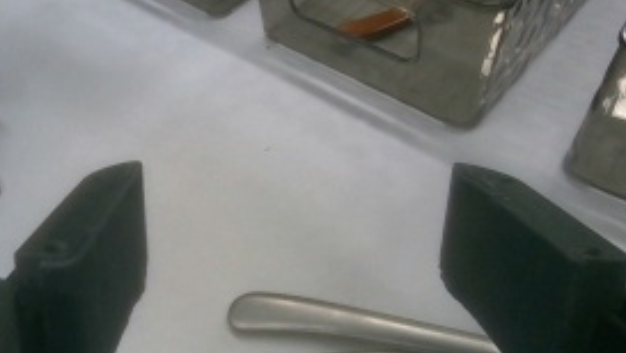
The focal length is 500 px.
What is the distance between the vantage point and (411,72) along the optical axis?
0.863 feet

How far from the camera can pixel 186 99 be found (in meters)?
0.301

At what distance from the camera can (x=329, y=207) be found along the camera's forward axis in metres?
0.249

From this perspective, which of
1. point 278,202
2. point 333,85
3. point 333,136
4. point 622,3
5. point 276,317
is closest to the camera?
point 276,317

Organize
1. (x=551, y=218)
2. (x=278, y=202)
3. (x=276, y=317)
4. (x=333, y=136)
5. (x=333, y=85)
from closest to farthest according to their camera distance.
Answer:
(x=551, y=218) < (x=276, y=317) < (x=278, y=202) < (x=333, y=136) < (x=333, y=85)

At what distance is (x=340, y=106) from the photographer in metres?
0.289

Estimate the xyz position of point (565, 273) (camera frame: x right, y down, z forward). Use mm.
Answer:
(34, 13, 73)

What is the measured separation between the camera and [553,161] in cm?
25.7

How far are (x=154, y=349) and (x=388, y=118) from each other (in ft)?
0.552

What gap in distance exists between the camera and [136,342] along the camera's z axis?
0.696 ft

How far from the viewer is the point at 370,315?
0.679 ft

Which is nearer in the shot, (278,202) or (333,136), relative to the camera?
(278,202)

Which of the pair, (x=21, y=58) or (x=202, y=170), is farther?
(x=21, y=58)

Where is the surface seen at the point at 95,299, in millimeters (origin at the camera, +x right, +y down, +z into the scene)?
(-31, 17, 67)

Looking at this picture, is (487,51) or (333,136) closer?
(487,51)

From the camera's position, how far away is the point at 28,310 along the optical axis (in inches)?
2.44

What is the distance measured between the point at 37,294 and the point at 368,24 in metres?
0.281

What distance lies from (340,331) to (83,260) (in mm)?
157

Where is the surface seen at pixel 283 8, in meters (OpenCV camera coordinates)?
(-0.018, -0.100, 0.294)

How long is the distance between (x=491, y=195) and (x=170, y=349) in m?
0.168

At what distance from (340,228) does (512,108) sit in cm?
11.6

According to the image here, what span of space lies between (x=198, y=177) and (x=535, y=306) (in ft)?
0.686

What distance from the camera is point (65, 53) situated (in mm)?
338
